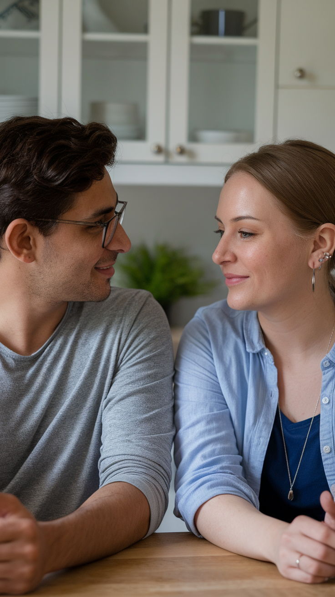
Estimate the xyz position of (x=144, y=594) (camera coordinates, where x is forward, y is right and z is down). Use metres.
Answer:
(0.73, -0.03, 0.40)

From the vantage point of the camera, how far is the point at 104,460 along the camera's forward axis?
1.06 metres

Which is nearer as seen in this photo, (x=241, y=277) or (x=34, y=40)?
(x=241, y=277)

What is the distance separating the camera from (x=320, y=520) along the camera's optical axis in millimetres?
1147

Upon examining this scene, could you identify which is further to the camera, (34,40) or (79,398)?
(34,40)

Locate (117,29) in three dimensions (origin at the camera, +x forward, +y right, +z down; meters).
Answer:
(2.28, -0.21, -1.14)

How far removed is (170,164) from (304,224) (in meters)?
1.26

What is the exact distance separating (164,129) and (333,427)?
1.56 m

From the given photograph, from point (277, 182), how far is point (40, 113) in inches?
56.3

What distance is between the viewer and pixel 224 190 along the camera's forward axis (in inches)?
48.3

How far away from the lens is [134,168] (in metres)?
2.30

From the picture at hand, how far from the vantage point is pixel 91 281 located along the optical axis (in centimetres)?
118

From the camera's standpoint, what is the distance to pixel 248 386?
1.20 meters

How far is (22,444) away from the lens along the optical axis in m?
1.13

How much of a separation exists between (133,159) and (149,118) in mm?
185

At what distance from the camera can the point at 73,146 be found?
3.72ft

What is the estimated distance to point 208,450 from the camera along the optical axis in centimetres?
106

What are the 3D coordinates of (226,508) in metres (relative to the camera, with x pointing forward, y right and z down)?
(0.96, 0.10, 0.37)

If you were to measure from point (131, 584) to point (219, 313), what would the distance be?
69 cm

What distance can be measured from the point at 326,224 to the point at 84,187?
1.74 ft
